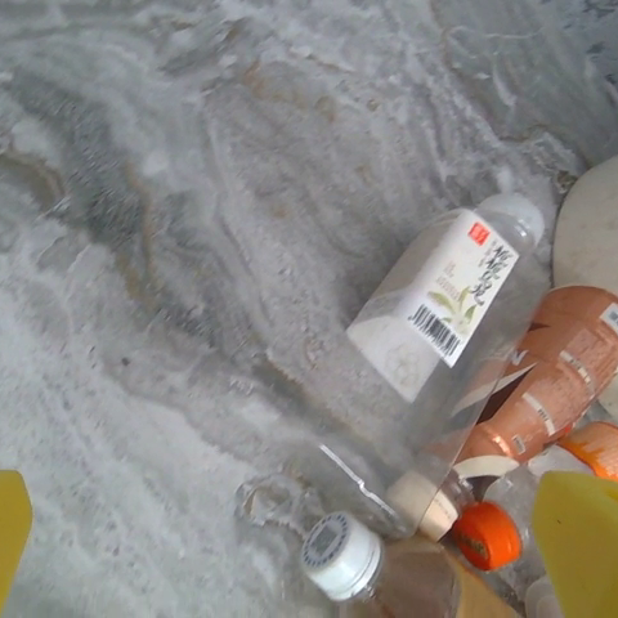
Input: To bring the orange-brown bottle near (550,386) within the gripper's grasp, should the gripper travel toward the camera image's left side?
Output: no
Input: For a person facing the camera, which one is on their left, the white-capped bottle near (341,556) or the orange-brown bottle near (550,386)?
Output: the orange-brown bottle
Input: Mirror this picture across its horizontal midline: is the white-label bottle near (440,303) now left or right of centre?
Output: right
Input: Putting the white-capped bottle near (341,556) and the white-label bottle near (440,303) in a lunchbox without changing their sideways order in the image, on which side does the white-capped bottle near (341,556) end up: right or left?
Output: left
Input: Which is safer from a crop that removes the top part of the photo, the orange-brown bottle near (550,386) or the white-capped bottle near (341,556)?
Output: the white-capped bottle
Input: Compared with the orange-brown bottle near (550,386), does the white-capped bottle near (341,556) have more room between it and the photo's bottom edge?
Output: no
